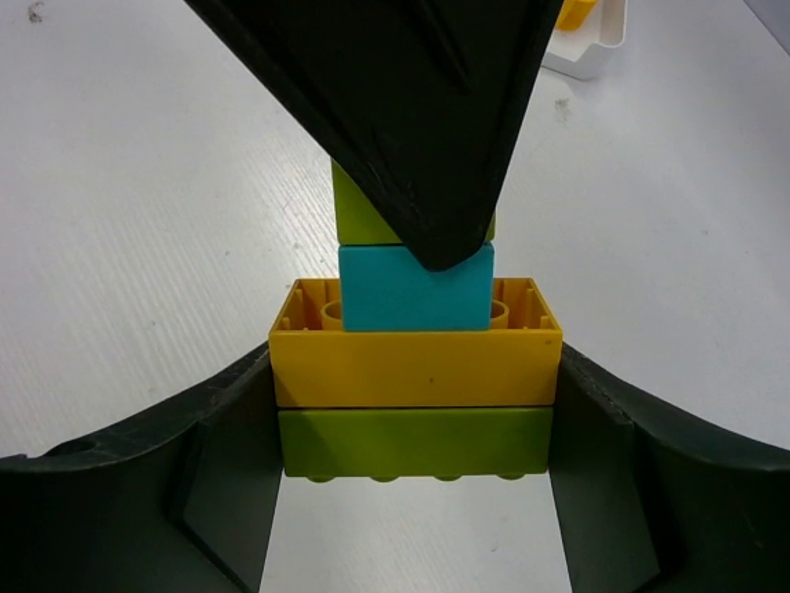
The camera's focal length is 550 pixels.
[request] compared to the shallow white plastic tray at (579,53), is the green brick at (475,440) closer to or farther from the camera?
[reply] closer
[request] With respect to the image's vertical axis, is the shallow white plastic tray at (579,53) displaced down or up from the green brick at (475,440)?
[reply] up
